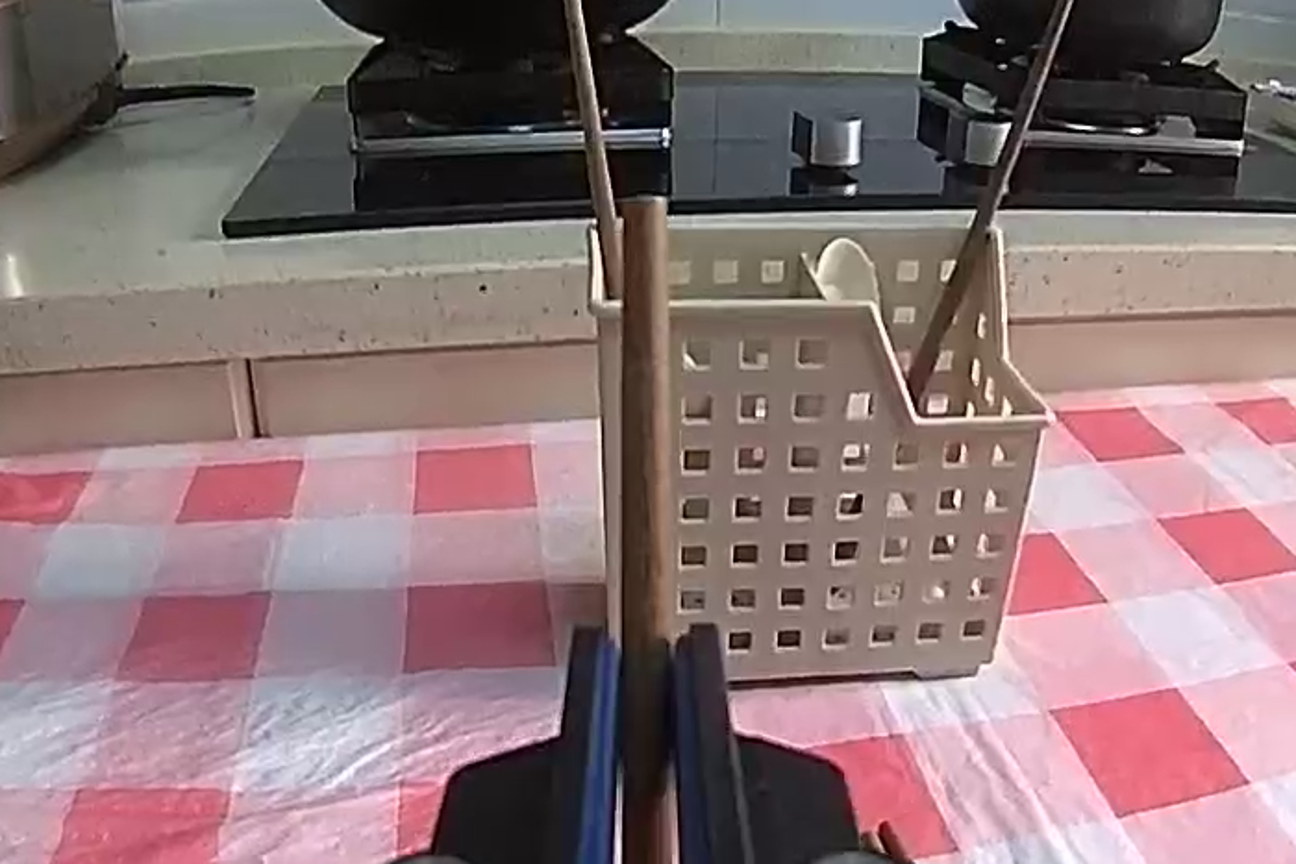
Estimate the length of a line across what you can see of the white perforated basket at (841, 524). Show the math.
Actual size ≈ 16.2 cm
Edge pixels: (856, 676), (859, 225)
Size in the image = √((859 − 856)² + (676 − 225)²) = 451 px
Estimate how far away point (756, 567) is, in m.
0.372
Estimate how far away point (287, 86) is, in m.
1.013
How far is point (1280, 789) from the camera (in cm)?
33.2
